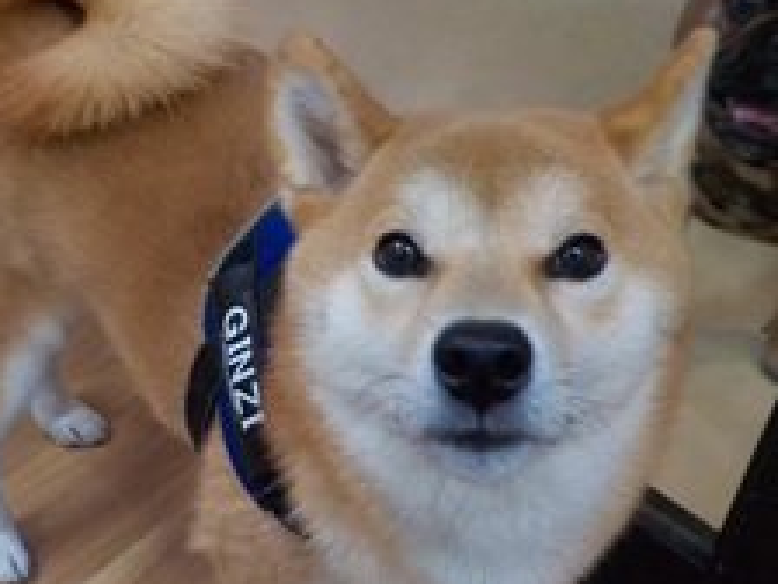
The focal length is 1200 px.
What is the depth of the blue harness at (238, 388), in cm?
58.6
